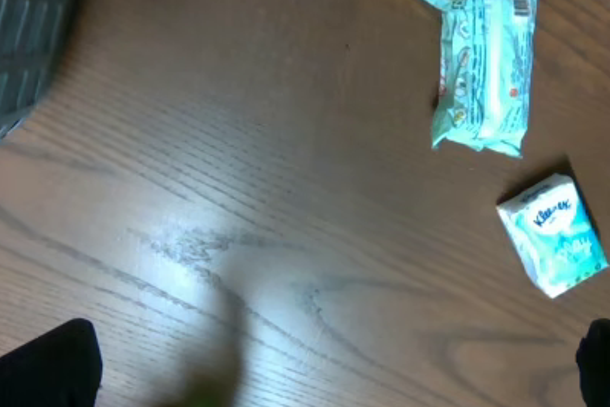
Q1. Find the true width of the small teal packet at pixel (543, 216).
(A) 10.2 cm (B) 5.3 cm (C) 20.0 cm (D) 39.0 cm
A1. (B)

